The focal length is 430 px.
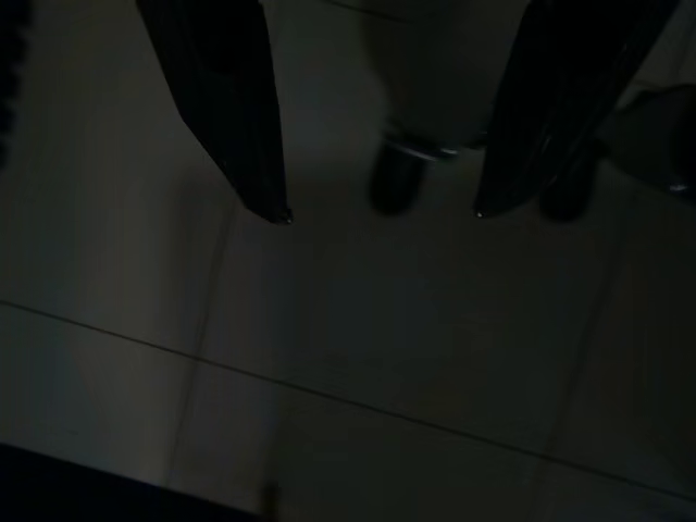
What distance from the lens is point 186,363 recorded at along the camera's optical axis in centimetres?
70.6

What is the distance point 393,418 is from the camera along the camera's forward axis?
2.300ft

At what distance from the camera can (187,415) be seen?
0.714 metres

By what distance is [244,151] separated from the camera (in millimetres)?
80

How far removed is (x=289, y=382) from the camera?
70.1cm

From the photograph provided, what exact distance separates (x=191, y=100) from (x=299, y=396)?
2.216ft

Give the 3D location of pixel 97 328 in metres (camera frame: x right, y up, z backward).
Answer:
(-0.422, -0.100, -0.712)

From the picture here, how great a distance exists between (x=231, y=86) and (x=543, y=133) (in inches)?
2.21

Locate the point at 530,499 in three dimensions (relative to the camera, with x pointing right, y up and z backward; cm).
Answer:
(30.1, -38.4, -70.8)

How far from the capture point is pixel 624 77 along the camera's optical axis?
0.069 metres

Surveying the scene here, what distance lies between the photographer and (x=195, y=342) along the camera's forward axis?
2.303ft

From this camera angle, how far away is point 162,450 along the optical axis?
2.370ft

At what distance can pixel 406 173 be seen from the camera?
2.063ft

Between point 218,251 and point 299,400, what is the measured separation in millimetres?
276

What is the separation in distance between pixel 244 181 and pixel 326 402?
2.159 feet

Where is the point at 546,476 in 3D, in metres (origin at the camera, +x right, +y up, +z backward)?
(0.327, -0.344, -0.705)
